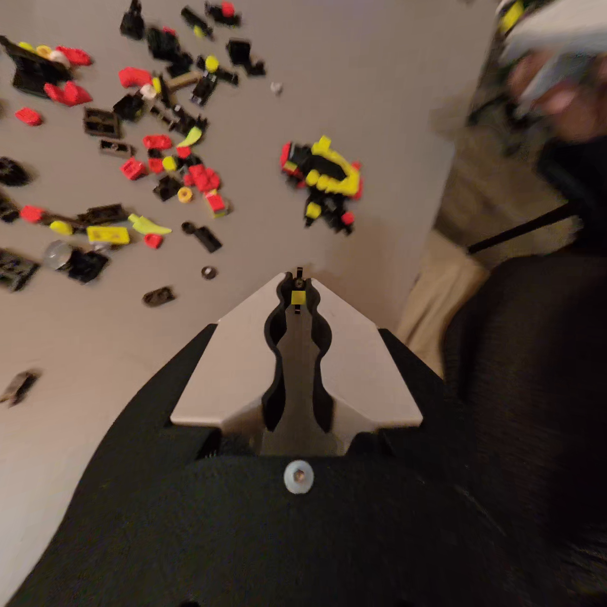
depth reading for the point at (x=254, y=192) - 17.9 cm
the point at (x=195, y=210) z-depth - 16.1 cm
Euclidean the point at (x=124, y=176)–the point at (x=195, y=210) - 4.1 cm
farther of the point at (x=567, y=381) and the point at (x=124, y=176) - The point at (x=567, y=381)
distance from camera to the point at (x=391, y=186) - 23.3 cm
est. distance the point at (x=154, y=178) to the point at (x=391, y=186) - 19.1 cm
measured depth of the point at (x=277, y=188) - 18.7 cm
